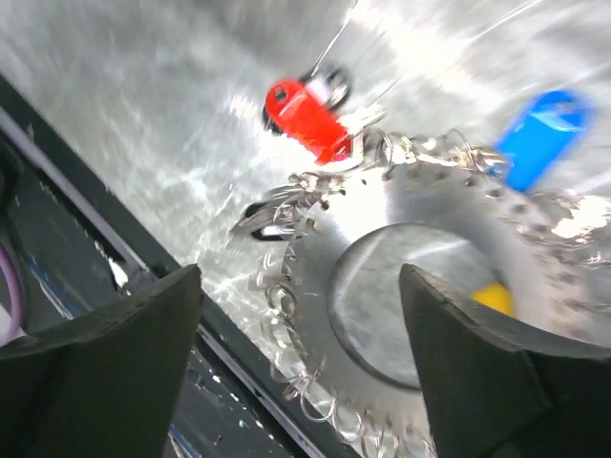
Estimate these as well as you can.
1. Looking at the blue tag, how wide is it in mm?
about 23 millimetres
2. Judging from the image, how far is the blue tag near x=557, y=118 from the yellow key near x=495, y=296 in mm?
about 79 millimetres
